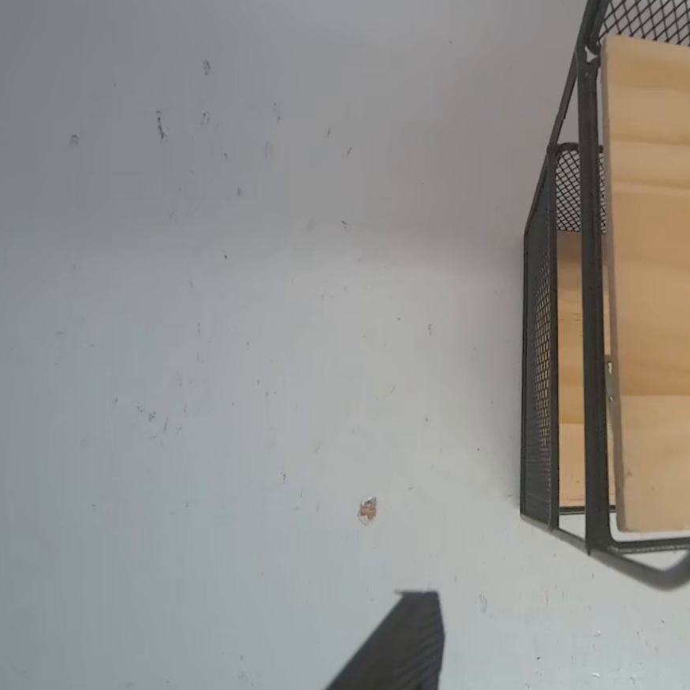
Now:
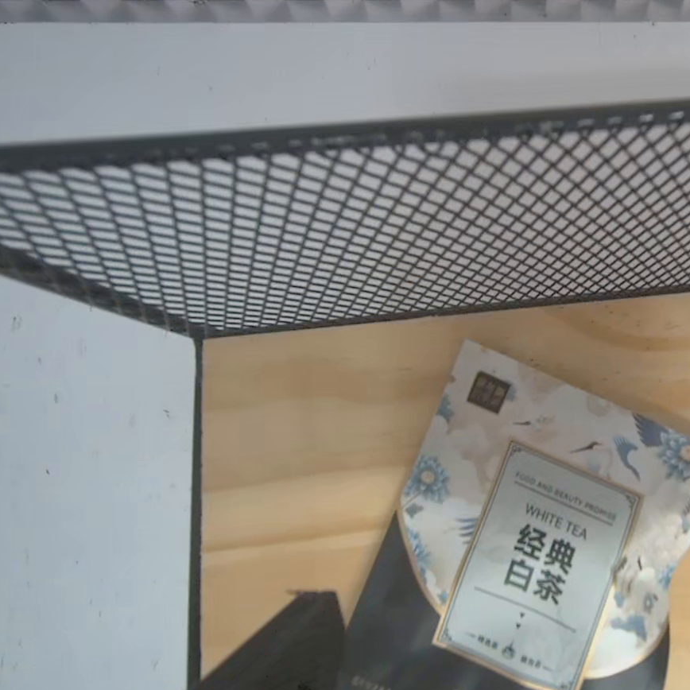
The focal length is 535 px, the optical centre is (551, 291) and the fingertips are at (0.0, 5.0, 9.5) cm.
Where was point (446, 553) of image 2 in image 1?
out of view
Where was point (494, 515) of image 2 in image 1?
out of view
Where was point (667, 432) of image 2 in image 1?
out of view
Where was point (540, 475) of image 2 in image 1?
out of view
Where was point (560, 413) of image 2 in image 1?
out of view
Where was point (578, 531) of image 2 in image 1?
out of view
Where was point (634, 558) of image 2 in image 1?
out of view
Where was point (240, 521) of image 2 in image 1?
[637, 164]
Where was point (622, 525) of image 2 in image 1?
out of view
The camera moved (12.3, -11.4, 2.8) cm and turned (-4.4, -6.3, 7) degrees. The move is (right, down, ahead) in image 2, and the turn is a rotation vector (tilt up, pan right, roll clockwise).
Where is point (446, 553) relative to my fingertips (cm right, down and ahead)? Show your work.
Same point in image 1: out of view, so can't triangulate
Depth by eye: about 14.0 cm
Right of the camera: about -2.8 cm
Down from the camera: about 6.4 cm
Offset = (right, down, depth) - fingertips = (-2.8, 6.4, 14.0) - (0.0, 5.0, 9.5) = (-2.8, 1.4, 4.5) cm
Is that point where the fingertips would close? no
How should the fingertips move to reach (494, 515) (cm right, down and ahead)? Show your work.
Same point in image 1: out of view, so can't triangulate
Depth by eye: about 14.1 cm
Right of the camera: about -1.5 cm
Down from the camera: about 5.5 cm
Offset = (right, down, depth) - fingertips = (-1.5, 5.5, 14.1) - (0.0, 5.0, 9.5) = (-1.5, 0.5, 4.6) cm
Is that point where the fingertips would close? no
